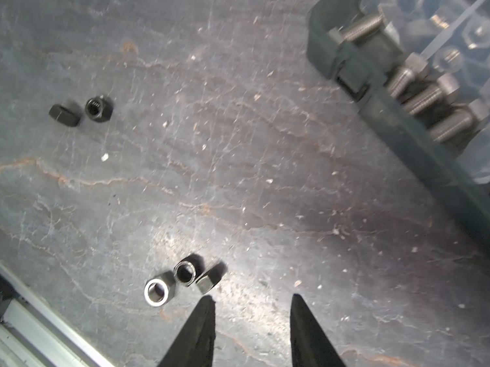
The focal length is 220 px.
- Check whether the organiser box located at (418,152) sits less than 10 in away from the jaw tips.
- Yes.
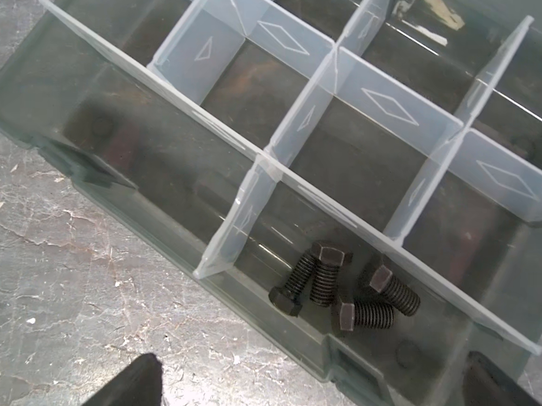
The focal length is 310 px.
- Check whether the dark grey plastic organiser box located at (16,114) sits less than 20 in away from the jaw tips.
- Yes.
